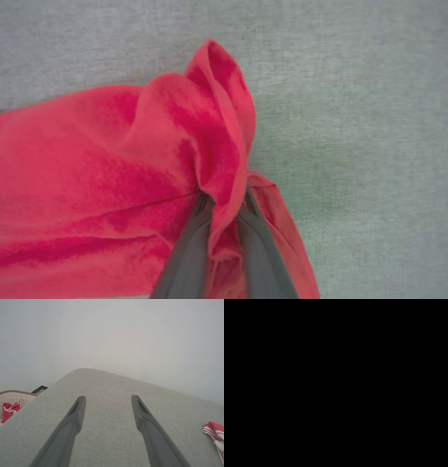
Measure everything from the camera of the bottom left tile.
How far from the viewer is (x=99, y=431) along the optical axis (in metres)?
0.251

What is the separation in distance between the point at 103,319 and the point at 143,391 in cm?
40.3

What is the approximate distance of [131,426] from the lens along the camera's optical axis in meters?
0.268

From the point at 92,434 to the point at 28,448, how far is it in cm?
12.1

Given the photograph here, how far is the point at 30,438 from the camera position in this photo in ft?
0.722

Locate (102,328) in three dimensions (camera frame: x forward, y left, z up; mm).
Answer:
(572, 46, 276)

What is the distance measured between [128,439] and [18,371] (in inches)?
28.95

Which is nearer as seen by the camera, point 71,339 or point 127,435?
point 127,435

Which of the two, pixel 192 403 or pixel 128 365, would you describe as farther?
pixel 128 365

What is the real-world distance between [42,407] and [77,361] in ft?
1.503

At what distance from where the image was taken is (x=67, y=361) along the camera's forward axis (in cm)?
71.4

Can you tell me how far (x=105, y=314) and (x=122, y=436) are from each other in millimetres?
532

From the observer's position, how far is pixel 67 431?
2.72 inches

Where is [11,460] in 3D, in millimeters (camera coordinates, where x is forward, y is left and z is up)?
(188, 173, -134)

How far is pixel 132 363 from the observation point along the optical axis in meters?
0.639

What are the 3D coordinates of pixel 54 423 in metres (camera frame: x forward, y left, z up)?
(0.250, 0.126, -0.089)

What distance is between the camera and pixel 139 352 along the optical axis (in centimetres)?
60.0

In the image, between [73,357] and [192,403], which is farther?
[73,357]

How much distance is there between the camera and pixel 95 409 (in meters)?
0.297

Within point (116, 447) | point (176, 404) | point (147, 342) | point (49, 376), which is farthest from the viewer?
point (49, 376)

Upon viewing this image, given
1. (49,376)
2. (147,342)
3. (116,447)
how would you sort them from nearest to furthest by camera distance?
(116,447)
(147,342)
(49,376)

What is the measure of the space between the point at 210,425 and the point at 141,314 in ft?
1.607

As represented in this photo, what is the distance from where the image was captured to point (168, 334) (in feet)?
1.742
